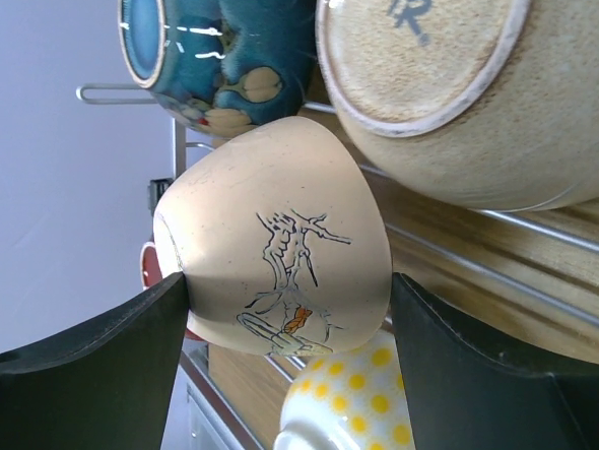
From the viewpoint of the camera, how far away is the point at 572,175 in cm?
9.9

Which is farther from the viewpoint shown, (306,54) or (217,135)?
(217,135)

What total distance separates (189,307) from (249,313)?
0.085 feet

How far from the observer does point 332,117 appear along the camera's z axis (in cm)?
26.1

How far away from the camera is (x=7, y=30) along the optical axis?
0.309 metres

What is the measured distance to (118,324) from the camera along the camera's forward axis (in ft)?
0.316

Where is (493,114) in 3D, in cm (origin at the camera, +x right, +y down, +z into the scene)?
(4.3, -2.4, 8.6)

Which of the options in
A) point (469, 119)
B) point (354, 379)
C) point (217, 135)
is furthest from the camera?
point (217, 135)

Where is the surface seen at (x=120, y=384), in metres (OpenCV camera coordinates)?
(-0.042, 0.037, 0.092)

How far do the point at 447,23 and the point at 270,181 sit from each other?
70 millimetres

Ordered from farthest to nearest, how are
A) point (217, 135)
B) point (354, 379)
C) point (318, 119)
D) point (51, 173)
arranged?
point (51, 173)
point (318, 119)
point (217, 135)
point (354, 379)

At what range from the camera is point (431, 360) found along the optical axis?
9.7cm

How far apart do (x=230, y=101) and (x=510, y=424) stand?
18.3 cm

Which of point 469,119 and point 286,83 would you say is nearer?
point 469,119

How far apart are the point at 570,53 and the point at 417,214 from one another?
154 millimetres

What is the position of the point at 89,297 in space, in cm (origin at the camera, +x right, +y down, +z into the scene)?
(-22.8, 7.8, 43.1)

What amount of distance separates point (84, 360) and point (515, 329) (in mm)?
193

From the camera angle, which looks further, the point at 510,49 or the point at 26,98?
the point at 26,98

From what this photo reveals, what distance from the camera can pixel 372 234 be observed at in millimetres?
136

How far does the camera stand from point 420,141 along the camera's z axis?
10.0 cm

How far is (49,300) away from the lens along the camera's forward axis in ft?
1.329

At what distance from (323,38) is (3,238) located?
0.372 meters

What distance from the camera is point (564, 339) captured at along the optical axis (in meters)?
0.178
